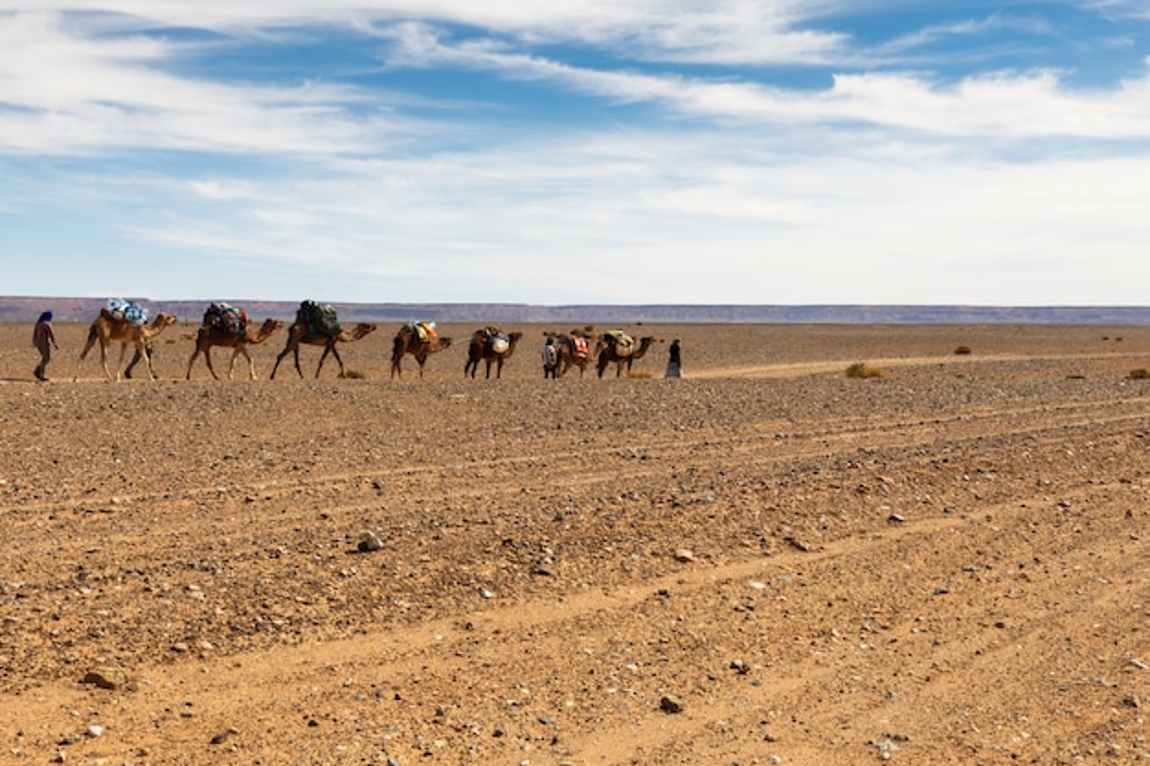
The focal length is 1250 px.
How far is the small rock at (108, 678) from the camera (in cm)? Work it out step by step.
Endpoints: (80, 678), (130, 680)
Actual size ≈ 29.6 cm
Apparent size = √((130 − 80)² + (680 − 678)²) = 50 px
Depth = focal length × actual size / apparent size = 1250 × 29.6 / 50 = 740.0 cm
